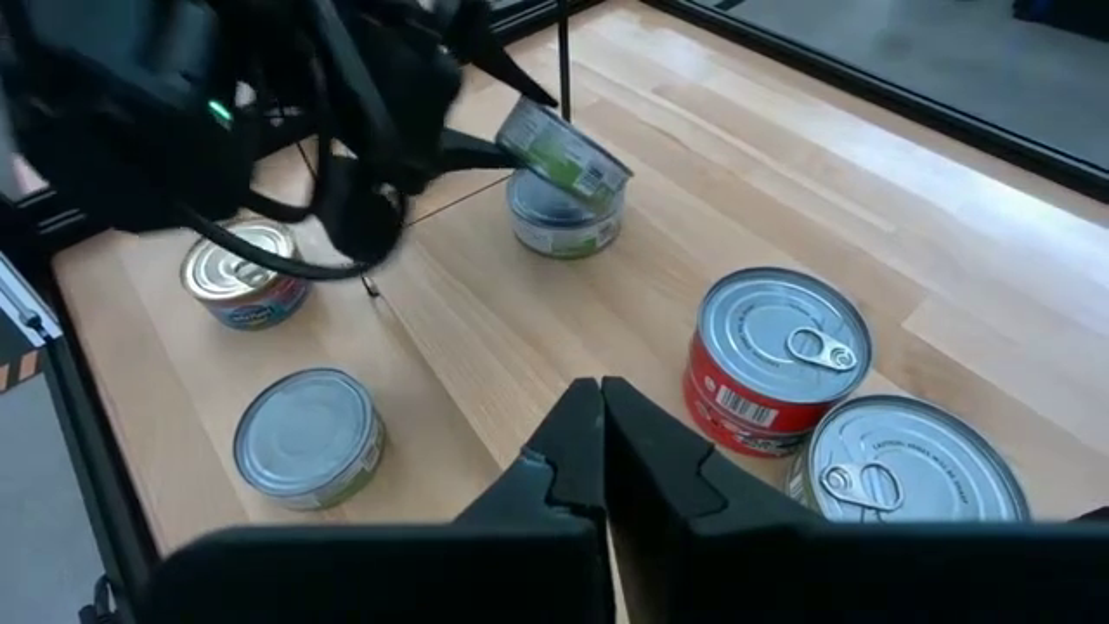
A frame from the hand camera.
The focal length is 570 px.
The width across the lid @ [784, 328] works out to 85 mm.
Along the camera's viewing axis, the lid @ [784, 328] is 290 mm out.
